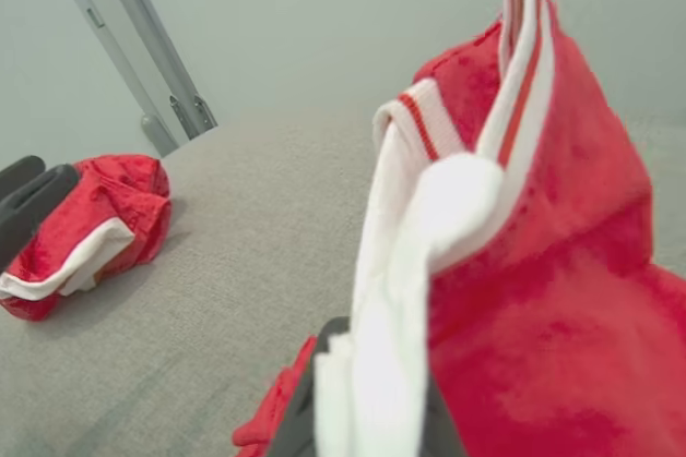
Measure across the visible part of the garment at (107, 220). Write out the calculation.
Actual size ≈ 15.1 cm
Opposite edges: (41, 319), (151, 157)
Apparent size = sqrt((151 - 41)^2 + (319 - 157)^2) = 196 px
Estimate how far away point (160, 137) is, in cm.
119.8
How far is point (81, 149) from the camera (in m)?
1.059
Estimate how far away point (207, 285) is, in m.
0.354
